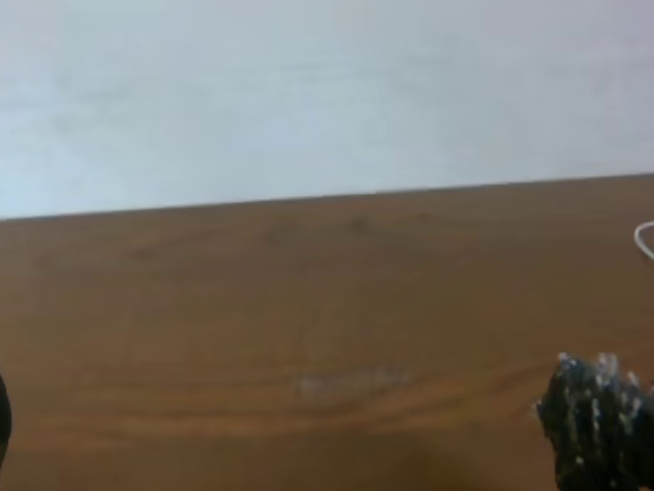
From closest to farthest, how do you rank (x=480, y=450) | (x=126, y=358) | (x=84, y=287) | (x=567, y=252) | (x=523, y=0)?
(x=480, y=450), (x=126, y=358), (x=84, y=287), (x=567, y=252), (x=523, y=0)

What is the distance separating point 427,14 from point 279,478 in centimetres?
46.7

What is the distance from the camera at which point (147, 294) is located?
1.546 ft

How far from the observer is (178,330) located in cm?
42.7

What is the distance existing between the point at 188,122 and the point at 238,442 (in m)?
0.372

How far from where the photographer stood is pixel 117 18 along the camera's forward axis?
0.521 meters

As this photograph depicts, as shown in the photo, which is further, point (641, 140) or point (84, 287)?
point (641, 140)

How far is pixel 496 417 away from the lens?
353 millimetres

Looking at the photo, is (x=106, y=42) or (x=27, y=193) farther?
(x=27, y=193)

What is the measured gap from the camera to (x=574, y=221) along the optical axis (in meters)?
0.578

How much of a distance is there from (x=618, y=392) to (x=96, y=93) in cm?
58.5

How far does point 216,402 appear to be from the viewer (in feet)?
1.183

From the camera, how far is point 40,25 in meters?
0.513

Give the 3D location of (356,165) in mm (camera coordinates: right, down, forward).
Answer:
(33, -94, 630)

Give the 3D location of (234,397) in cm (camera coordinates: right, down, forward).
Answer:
(-6.4, 10.4, 36.5)

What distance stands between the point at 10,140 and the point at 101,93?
0.123 meters

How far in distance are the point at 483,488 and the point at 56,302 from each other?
0.372m

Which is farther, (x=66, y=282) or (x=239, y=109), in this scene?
(x=239, y=109)

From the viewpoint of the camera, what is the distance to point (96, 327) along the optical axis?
0.431m

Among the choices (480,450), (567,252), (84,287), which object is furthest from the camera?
(567,252)

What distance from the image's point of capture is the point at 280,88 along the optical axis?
575 millimetres

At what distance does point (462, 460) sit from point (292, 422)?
103mm

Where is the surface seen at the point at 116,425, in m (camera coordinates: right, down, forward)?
(-0.139, 0.119, 0.342)
